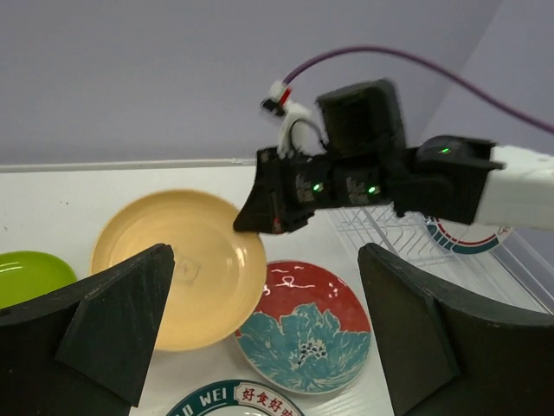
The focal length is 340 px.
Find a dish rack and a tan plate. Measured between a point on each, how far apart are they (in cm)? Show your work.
Dish rack: pixel (486, 273), depth ~ 70.7 cm
Tan plate: pixel (218, 283), depth ~ 41.0 cm
Offset in the image plane ~ 51.0 cm
Depth offset = 70.7 - 41.0 = 29.7 cm
Distance = sqrt(offset in the image plane**2 + depth offset**2) = sqrt(51.0**2 + 29.7**2) = 59.0 cm
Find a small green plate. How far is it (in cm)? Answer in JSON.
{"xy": [29, 273], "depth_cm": 45.8}
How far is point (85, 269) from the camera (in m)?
0.491
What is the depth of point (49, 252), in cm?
49.6
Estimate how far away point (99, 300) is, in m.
0.091
